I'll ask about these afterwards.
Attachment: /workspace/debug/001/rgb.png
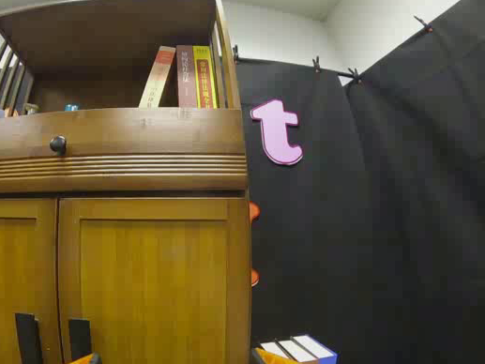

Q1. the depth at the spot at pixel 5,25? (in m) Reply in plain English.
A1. Its depth is about 0.518 m.

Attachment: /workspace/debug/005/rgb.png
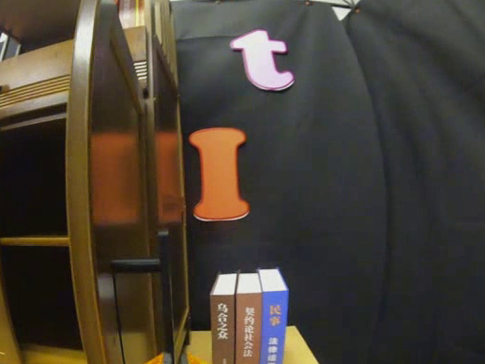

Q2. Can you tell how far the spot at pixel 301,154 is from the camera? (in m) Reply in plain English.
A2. It's 0.917 m away.

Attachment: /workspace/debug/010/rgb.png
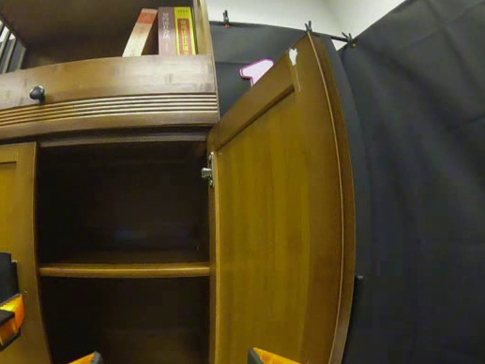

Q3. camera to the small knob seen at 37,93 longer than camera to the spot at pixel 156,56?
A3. no

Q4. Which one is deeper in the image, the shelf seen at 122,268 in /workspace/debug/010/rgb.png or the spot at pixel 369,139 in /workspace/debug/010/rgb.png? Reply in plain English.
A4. That's the spot at pixel 369,139 in /workspace/debug/010/rgb.png.

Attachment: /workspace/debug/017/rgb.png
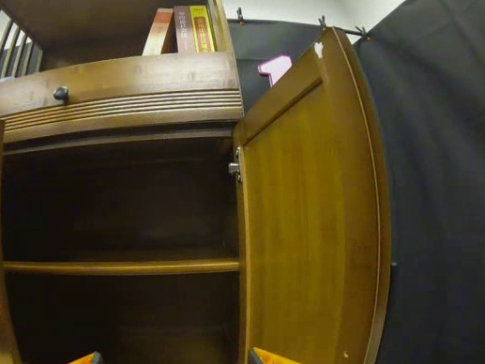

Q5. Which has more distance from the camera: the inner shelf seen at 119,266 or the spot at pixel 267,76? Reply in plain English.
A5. The spot at pixel 267,76 lies farther out.

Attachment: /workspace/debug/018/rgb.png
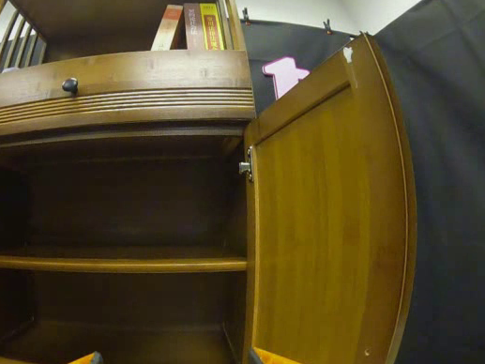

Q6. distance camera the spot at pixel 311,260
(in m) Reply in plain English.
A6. About 0.272 m from the camera.

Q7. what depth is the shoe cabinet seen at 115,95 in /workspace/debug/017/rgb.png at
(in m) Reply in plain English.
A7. 0.442 m.

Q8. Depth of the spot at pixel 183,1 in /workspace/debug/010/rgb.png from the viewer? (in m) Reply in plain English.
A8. About 0.717 m from the camera.

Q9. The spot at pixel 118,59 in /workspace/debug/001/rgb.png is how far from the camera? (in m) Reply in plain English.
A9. Depth: 0.810 m.

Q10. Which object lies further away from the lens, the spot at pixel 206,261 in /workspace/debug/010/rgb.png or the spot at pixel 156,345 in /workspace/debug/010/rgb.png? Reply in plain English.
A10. Farther: the spot at pixel 156,345 in /workspace/debug/010/rgb.png

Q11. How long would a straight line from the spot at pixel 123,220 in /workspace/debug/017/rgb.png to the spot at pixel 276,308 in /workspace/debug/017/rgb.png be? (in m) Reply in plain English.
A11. They're about 0.594 m apart.

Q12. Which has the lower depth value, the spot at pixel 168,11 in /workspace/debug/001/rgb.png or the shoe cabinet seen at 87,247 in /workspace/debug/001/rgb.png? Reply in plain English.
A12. Pretty sure it's the shoe cabinet seen at 87,247 in /workspace/debug/001/rgb.png.

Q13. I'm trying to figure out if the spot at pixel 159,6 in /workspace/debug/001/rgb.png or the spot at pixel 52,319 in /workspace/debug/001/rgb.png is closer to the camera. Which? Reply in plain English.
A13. The spot at pixel 52,319 in /workspace/debug/001/rgb.png is nearer.

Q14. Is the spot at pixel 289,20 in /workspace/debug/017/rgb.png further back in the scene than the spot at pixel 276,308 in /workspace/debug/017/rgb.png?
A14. yes

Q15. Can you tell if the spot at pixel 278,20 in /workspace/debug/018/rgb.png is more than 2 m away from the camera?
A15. no

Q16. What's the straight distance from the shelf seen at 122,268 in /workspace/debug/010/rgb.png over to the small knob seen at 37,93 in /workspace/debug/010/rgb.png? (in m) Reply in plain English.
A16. I get 0.351 m.

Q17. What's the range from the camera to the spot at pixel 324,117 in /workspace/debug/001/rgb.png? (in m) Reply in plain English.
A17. About 1.155 m.

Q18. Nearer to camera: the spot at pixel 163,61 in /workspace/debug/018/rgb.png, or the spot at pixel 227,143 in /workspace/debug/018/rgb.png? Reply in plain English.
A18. The spot at pixel 163,61 in /workspace/debug/018/rgb.png, it seems.

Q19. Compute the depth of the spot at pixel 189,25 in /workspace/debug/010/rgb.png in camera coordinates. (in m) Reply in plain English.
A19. About 0.644 m.

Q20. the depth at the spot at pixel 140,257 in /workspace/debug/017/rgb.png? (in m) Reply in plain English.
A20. Depth: 0.496 m.

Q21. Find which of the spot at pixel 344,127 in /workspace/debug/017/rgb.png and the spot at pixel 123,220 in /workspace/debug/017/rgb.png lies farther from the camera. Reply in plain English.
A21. The spot at pixel 123,220 in /workspace/debug/017/rgb.png is the more distant one.

